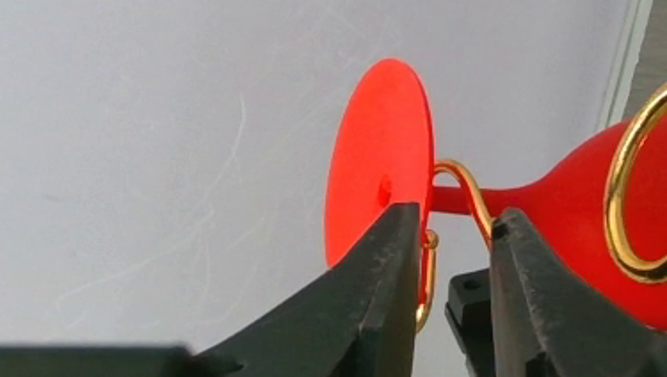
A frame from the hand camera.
[request] I'd like the distance from the camera to the spot at pixel (264,207). (Unit: meters) Roughly is fine. Digits only.
[reply] 0.65
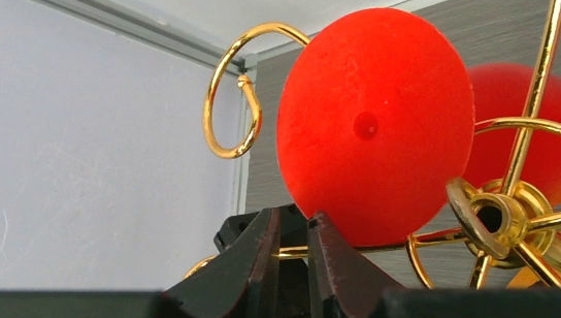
[request] I'd like the distance from the camera to the spot at pixel (298,301). (Unit: meters) Roughly is fine. Digits only.
[reply] 0.24
